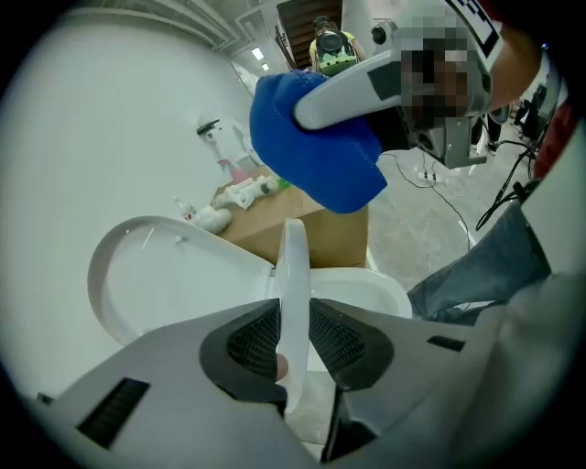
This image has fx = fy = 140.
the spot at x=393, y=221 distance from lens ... 36 inches
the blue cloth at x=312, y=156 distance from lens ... 4 inches
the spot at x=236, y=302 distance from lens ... 17 inches
